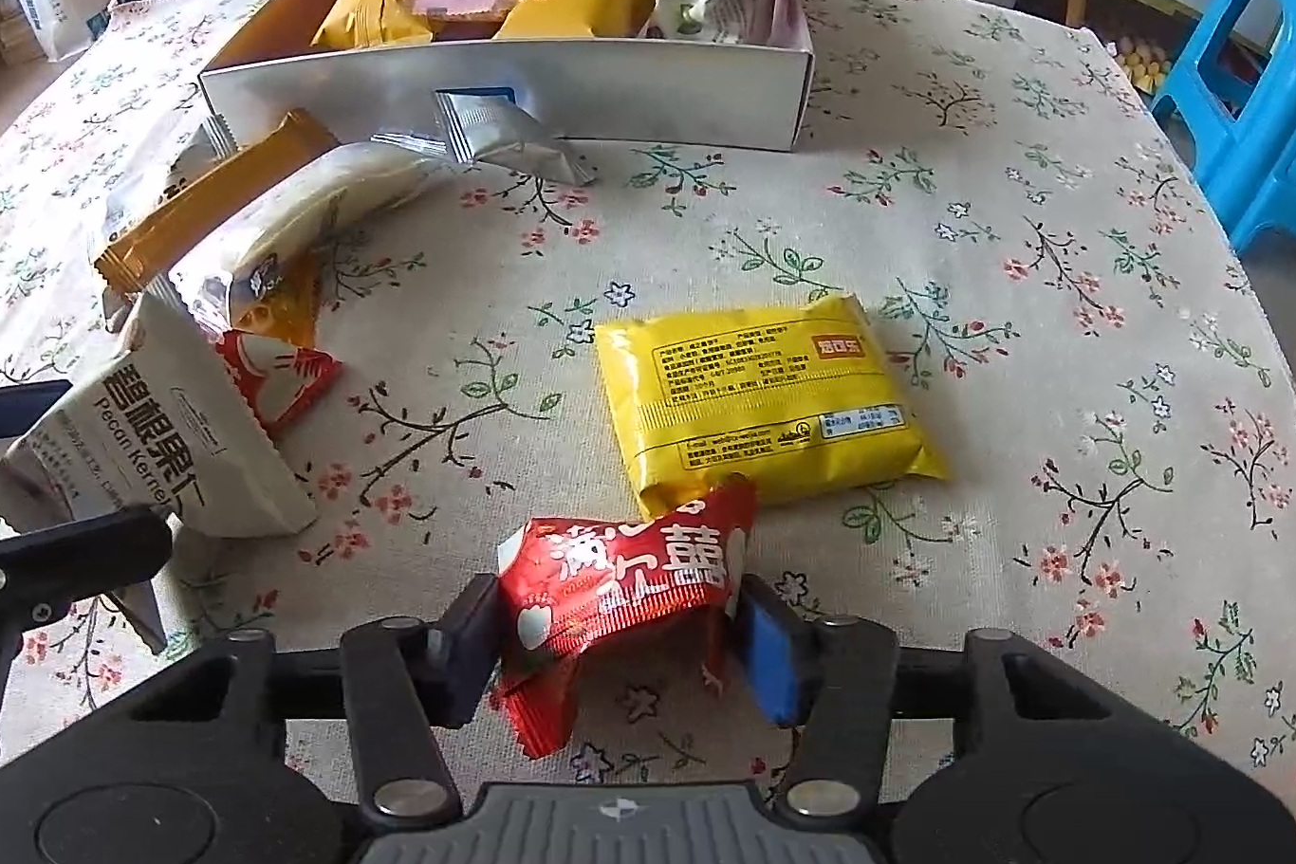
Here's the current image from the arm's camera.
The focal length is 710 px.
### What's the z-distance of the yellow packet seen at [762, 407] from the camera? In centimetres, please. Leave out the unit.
17.2

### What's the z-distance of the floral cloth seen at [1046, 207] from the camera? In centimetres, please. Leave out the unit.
25.0

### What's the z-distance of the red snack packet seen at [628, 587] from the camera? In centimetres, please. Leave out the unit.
12.3

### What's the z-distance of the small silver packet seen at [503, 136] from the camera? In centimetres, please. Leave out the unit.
22.2

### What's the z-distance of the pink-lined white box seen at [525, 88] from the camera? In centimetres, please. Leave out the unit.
24.5

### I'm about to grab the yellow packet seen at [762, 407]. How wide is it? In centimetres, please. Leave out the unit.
5.4

